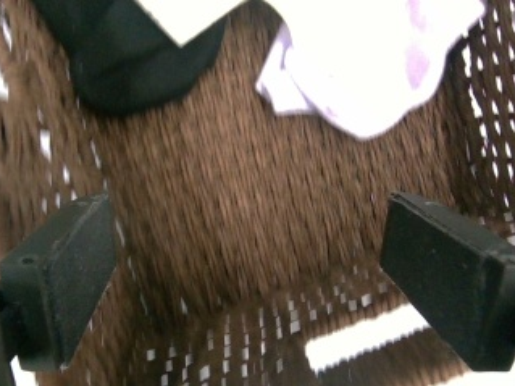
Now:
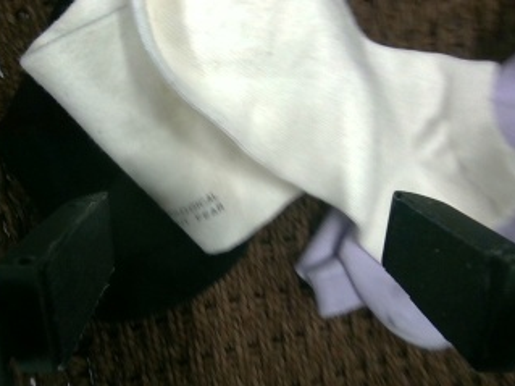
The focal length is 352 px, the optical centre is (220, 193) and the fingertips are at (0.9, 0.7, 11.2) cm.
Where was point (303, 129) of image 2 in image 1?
out of view
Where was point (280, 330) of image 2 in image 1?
[251, 145]
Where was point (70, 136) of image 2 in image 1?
out of view
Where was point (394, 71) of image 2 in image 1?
out of view
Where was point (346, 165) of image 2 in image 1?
out of view
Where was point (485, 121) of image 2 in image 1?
out of view
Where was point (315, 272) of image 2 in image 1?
[271, 87]
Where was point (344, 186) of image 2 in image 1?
out of view
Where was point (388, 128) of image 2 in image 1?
out of view
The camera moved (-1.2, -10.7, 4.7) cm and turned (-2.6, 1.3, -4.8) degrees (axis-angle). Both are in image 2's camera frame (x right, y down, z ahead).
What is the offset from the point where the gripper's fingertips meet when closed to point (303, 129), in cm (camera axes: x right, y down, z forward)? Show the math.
In image 1: out of view, so can't triangulate
Depth by eye ~ 12.2 cm
Right of the camera = (x - centre x) * depth / focal length = (303 - 220) * 12.2 / 352 = 2.9 cm
Down from the camera = (y - centre y) * depth / focal length = (129 - 193) * 12.2 / 352 = -2.2 cm
From the fingertips = (right, down, depth) - fingertips = (2.9, -2.2, 12.2) - (0.9, 0.7, 11.2) = (2.0, -2.9, 1.0) cm
Between the fingers? no
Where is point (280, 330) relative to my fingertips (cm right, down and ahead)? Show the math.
In image 1: (251, 145)
Lens distortion: small
Corrected for the turn = (251, 145) rotated by (2.6, -1.3, 4.8) degrees = (248, 131)
Disparity in y = 131 - 330 = -199 px
Pixels from centre = 131 - 193 = -62 px
Depth = (focal length * move down - pixels from centre * move ahead) / disparity = (352 * (-10.7) - (-62) * 4.7) / (-199) = (-3766.4 - (-291.4)) / (-199) = -3475 / (-199) = 17.5 cm
Right of the camera = (x - centre x) * depth / focal length = (280 - 220) * 17.5 / 352 = 3.0 cm
Down from the camera = (y - centre y) * depth / focal length = (330 - 193) * 17.5 / 352 = 6.8 cm
From the fingertips = (right, down, depth) - fingertips = (3.0, 6.8, 17.5) - (0.9, 0.7, 11.2) = (2.1, 6.1, 6.3) cm
Between the fingers? no
